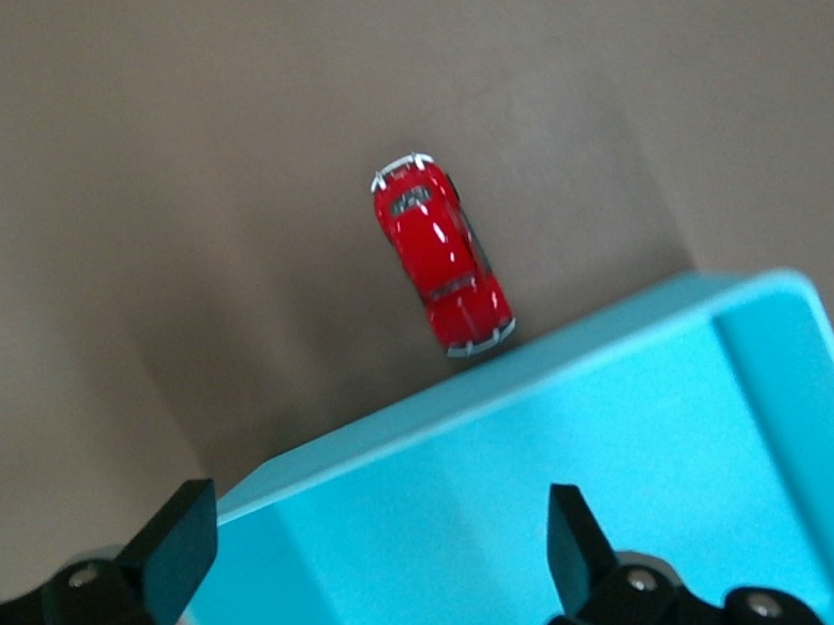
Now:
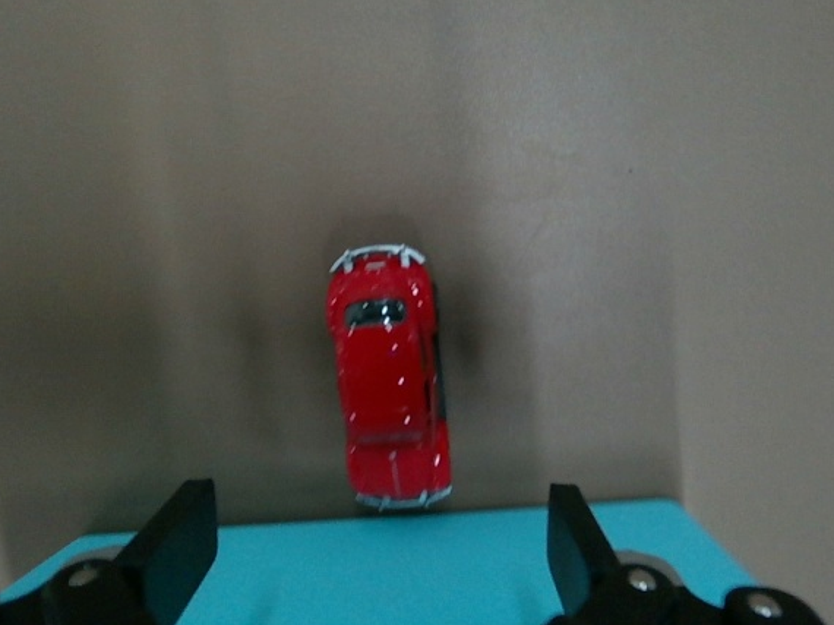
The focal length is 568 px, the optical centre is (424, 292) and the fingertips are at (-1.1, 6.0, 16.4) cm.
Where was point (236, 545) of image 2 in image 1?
[368, 432]
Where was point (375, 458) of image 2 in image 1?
[448, 310]
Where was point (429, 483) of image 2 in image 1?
[496, 319]
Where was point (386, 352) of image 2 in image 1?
[428, 228]
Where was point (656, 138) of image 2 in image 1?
[567, 8]
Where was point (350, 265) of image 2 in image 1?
[383, 181]
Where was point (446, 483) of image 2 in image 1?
[509, 316]
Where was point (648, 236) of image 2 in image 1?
[589, 79]
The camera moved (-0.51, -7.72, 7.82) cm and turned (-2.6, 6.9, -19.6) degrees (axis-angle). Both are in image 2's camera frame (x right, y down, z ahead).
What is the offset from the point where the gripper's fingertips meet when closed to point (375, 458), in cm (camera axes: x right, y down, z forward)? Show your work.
Same point in image 1: (448, 310)
Lens distortion: small
With the camera's turn undone = (448, 310) rotated by (2.6, -6.9, 19.6) degrees = (378, 280)
Disparity in y = 280 − 458 = -178 px
Pixels from centre = 280 − 292 = -12 px
Depth = (focal length × move down − pixels from centre × move ahead) ÷ disparity = (568 × (-7.72) − (-12) × 7.82) ÷ (-178) = (-4384.96 − (-93.84)) ÷ (-178) = -4291.12 ÷ (-178) = 24.1 cm
Right of the camera = (x − centre x) × depth ÷ focal length = (375 − 424) × 24.1 ÷ 568 = -2.1 cm
Down from the camera = (y − centre y) × depth ÷ focal length = (458 − 292) × 24.1 ÷ 568 = 7.0 cm
Offset = (right, down, depth) − fingertips = (-2.1, 7.0, 24.1) − (-1.1, 6.0, 16.4) = (-1.0, 1.0, 7.7) cm
Would closing now pinch that exact spot? no
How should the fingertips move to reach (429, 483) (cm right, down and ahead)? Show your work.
Same point in image 1: (496, 319)
Lens distortion: small
With the camera's turn undone = (496, 319) rotated by (2.6, -6.9, 19.6) degrees = (420, 304)
Disparity in y = 304 − 483 = -179 px
Pixels from centre = 304 − 292 = 12 px
Depth = (focal length × move down − pixels from centre × move ahead) ÷ disparity = (568 × (-7.72) − 12 × 7.82) ÷ (-179) = (-4384.96 − 93.84) ÷ (-179) = -4478.8 ÷ (-179) = 25.0 cm
Right of the camera = (x − centre x) × depth ÷ focal length = (429 − 424) × 25.0 ÷ 568 = 0.2 cm
Down from the camera = (y − centre y) × depth ÷ focal length = (483 − 292) × 25.0 ÷ 568 = 8.4 cm
Offset = (right, down, depth) − fingertips = (0.2, 8.4, 25.0) − (-1.1, 6.0, 16.4) = (1.3, 2.4, 8.6) cm
Would closing now pinch that exact spot? no
